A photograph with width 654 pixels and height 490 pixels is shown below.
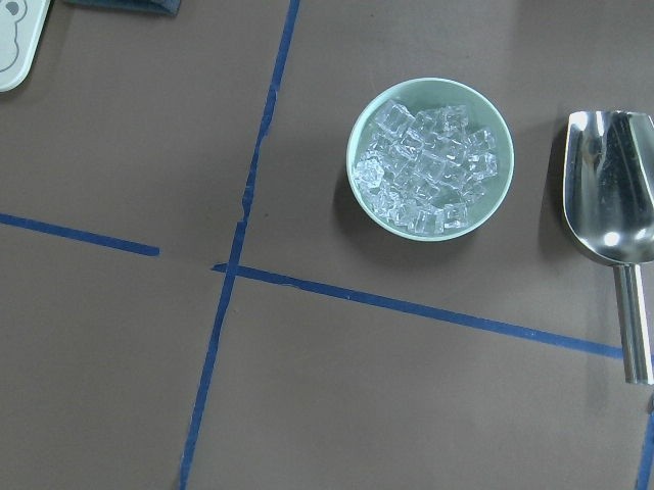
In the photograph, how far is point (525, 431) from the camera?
16.66 inches

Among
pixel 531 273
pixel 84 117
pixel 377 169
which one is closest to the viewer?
pixel 377 169

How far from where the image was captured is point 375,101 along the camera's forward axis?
39.2cm

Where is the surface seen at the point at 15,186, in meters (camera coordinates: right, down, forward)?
(-0.308, -0.056, 0.465)

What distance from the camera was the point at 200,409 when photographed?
441 mm

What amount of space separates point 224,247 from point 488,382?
0.274 meters

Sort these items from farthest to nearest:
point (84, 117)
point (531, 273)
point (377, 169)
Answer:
point (84, 117) > point (531, 273) > point (377, 169)

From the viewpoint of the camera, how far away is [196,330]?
1.463ft

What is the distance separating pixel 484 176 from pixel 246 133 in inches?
8.79

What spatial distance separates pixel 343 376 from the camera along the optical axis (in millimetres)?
436

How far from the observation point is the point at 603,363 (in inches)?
16.65

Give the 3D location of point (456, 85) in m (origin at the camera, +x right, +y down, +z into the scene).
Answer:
(0.106, -0.131, 0.391)

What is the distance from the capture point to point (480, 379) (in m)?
0.428

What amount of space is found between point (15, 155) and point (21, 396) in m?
0.236

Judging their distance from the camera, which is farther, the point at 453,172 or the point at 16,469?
the point at 16,469

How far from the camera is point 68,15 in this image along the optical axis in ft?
1.552

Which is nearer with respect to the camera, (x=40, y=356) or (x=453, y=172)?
(x=453, y=172)

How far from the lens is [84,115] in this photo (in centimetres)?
46.5

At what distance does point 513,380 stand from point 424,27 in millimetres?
340

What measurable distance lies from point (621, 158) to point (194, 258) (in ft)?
1.306

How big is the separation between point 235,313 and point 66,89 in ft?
0.919

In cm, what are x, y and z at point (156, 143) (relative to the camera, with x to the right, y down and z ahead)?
(-16.7, -9.7, 45.9)

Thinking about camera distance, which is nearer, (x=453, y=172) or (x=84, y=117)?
(x=453, y=172)
